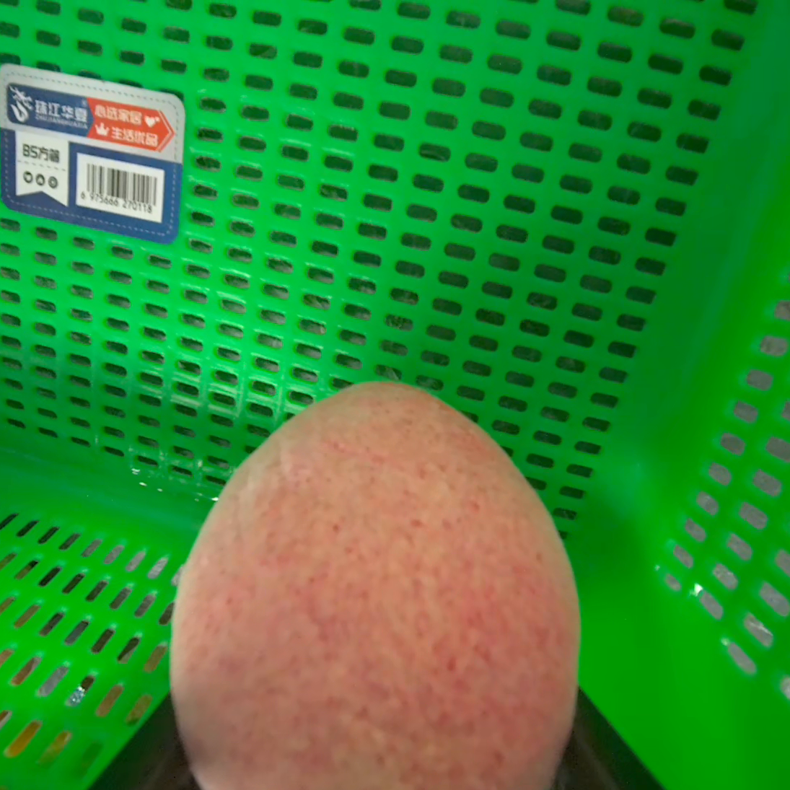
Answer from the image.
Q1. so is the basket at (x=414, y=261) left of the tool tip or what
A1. No

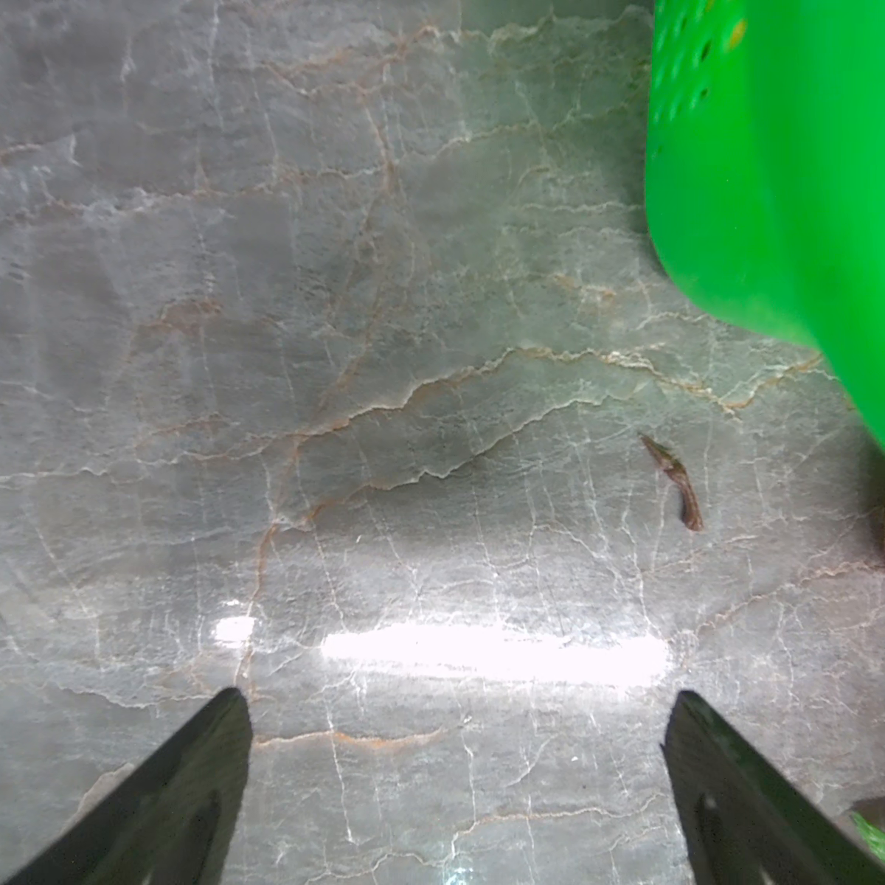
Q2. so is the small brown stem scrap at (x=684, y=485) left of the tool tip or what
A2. No

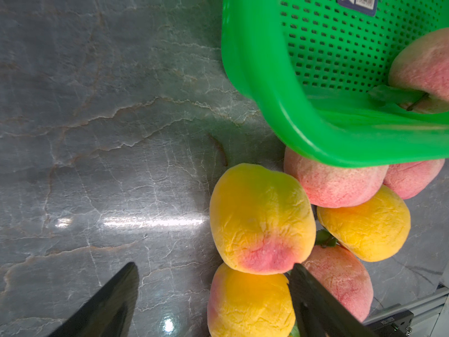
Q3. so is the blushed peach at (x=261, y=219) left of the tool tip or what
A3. No

